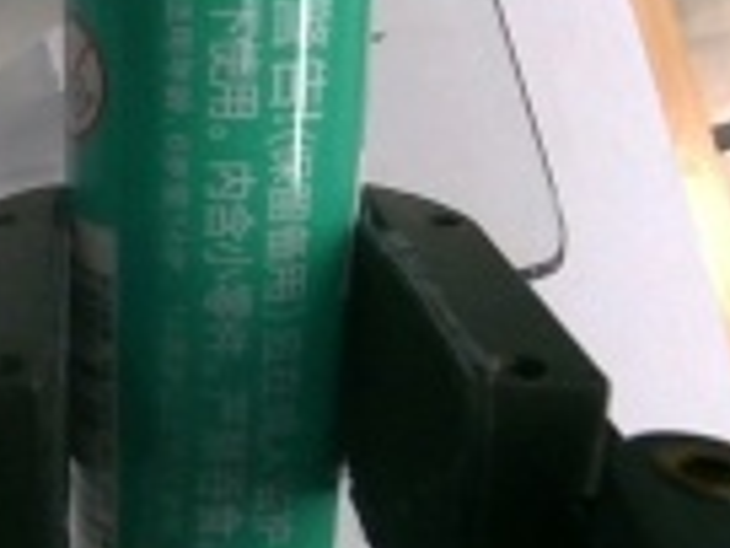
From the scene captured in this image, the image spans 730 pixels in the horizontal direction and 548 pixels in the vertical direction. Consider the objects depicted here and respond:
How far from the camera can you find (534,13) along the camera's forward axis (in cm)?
43.0

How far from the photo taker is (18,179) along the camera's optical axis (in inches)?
6.91

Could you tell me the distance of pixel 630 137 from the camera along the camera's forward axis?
18.45 inches

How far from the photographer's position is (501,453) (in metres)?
0.075

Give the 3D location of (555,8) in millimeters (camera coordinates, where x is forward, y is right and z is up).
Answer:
(443, 66, 97)

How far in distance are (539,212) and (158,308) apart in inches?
4.34

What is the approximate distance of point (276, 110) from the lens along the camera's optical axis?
0.081 metres

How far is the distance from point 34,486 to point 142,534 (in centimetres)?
2.2

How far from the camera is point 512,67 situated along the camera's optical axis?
187 millimetres

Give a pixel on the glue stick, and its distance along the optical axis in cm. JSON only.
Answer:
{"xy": [217, 115], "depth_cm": 8.1}

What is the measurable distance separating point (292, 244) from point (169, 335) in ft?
0.038

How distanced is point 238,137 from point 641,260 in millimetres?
391

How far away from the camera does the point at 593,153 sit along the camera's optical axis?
444mm

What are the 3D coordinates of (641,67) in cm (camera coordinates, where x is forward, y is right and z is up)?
(48.9, 10.4, 8.2)

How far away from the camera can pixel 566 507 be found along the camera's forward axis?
7.8 centimetres
